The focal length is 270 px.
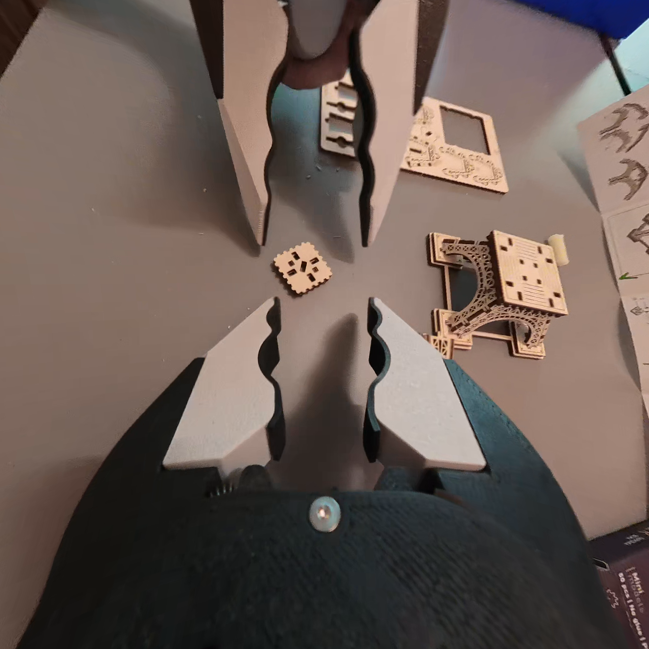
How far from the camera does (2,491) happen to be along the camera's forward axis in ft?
0.350

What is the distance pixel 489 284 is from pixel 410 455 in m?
0.138

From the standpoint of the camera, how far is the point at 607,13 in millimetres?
371

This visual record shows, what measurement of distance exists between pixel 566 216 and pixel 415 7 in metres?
0.230

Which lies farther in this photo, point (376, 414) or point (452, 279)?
point (452, 279)

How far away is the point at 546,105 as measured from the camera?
29.6 centimetres

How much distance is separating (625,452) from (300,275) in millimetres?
249

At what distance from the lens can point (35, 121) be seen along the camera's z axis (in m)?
0.153

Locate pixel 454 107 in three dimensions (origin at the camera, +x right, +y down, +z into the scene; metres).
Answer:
(0.119, -0.199, 0.250)

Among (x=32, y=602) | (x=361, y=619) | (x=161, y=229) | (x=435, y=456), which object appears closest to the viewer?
(x=361, y=619)

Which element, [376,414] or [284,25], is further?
[284,25]

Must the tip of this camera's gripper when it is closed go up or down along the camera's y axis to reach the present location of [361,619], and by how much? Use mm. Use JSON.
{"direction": "down", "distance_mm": 56}

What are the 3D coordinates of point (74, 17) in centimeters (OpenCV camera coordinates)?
(-16.5, -20.2, 17.9)

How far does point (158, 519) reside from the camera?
0.171ft

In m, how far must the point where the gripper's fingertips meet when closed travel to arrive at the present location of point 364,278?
0.039

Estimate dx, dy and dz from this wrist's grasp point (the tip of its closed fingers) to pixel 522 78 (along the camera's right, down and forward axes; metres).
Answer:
(0.219, -0.257, 0.148)

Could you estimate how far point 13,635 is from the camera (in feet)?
0.317

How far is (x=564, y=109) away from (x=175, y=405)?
465 millimetres

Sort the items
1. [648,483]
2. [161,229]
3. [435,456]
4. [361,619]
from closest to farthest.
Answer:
[361,619]
[435,456]
[161,229]
[648,483]

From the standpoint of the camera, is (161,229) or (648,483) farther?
(648,483)

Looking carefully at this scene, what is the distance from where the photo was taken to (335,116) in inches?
8.30

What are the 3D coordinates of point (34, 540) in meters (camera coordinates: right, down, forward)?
(-0.112, 0.083, 0.105)

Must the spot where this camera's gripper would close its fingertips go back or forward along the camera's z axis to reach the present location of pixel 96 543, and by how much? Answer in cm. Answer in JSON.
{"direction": "back", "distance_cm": 10.4}

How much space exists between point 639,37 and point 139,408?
2.664ft

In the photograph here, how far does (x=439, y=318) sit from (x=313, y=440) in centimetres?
10.7

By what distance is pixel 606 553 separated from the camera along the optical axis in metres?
0.148

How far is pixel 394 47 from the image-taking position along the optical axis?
116 mm
